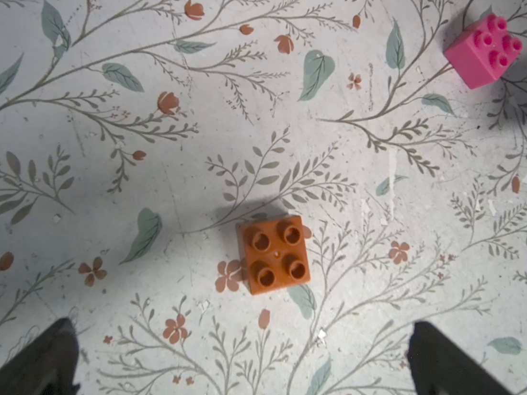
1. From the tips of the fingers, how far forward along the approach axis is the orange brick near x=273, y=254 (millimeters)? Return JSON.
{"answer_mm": 60}
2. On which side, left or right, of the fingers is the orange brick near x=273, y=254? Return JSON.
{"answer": "right"}
